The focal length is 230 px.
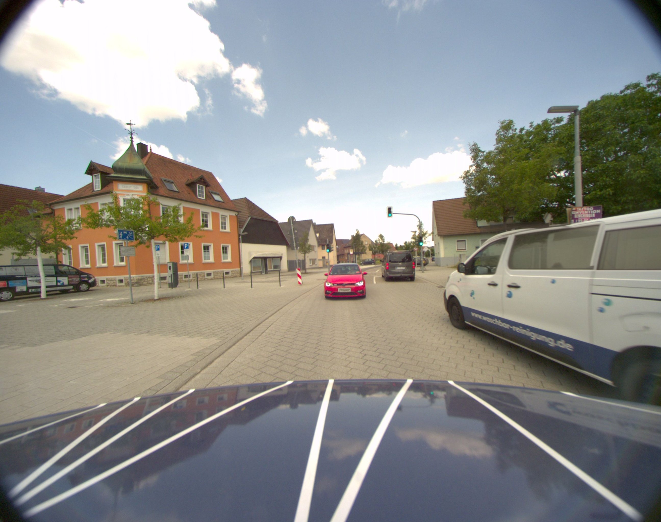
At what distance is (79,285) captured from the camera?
15.6 metres

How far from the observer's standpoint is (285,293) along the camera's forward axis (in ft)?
39.9

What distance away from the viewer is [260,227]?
3027 cm

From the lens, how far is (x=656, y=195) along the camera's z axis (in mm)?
18393

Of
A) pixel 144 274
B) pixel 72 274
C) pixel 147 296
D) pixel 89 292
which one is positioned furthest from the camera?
pixel 144 274

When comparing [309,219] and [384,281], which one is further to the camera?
[309,219]

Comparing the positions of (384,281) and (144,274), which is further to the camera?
(144,274)

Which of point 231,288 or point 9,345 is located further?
point 231,288

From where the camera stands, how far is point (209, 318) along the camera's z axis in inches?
278

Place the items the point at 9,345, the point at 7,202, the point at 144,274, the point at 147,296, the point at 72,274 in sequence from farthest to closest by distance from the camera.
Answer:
the point at 7,202, the point at 144,274, the point at 72,274, the point at 147,296, the point at 9,345

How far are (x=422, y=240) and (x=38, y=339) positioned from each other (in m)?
25.7

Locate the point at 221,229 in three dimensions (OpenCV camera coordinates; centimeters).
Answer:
(-1186, -364, 2503)

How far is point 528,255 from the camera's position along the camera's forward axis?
314 centimetres

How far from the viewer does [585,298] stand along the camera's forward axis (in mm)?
2322

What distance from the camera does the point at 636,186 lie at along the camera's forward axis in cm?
1848

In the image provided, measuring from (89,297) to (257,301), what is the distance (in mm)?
12099

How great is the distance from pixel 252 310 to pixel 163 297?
7470 mm

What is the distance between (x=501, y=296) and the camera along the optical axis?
347 cm

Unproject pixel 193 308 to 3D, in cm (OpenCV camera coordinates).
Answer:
(-530, 173, 890)

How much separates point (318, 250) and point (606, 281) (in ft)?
148

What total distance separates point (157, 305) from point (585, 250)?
1279 cm

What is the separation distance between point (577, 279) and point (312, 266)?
1580 inches

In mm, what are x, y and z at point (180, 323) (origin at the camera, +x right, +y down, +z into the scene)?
(-4369, 1720, 6726)
